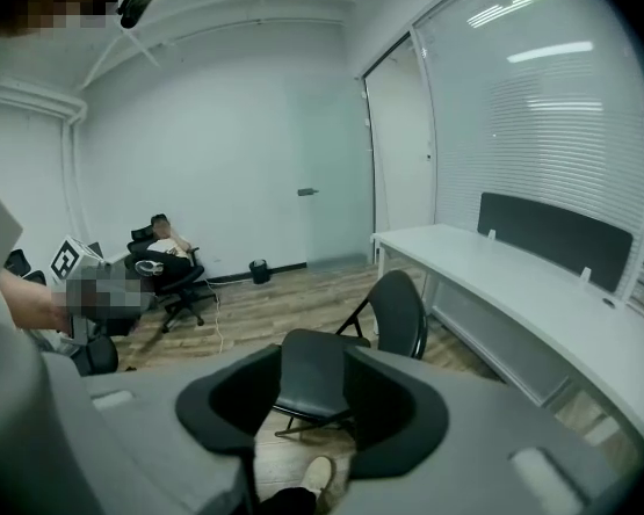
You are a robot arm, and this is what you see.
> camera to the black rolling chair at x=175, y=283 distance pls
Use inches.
48.3 in from the camera.
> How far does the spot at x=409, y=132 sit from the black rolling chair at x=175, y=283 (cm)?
Just about 334.5 cm.
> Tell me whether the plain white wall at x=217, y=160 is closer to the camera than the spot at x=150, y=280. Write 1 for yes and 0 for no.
0
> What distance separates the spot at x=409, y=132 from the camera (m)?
Roughly 2.079 m from the viewpoint.
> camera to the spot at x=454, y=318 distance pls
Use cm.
Depth: 113.1 cm.
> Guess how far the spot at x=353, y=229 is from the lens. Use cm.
Estimated at 209.6 cm.
